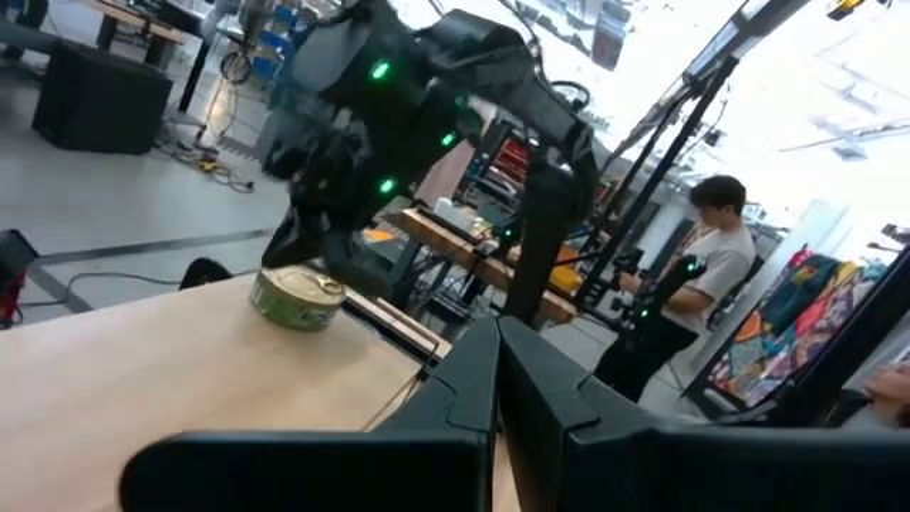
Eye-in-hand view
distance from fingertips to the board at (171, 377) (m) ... 0.294
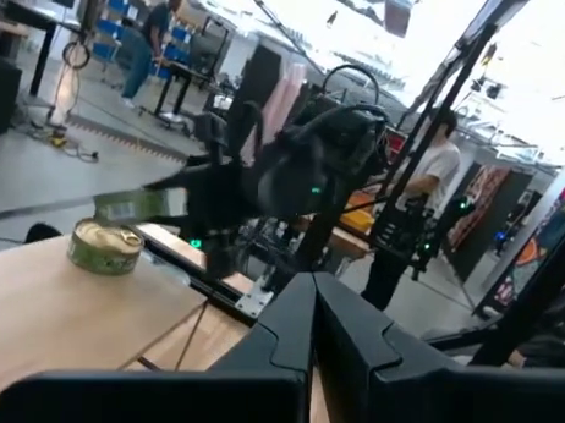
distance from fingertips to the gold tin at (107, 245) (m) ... 0.416
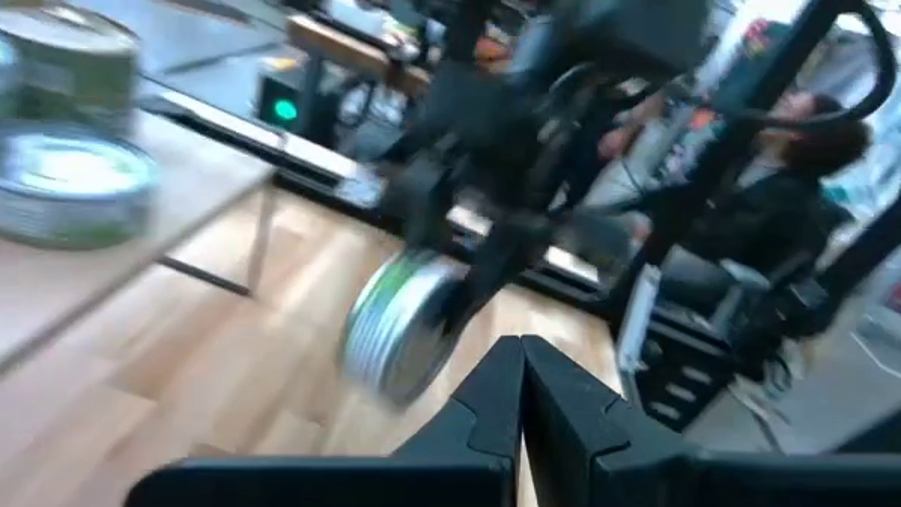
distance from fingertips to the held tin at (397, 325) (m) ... 0.143
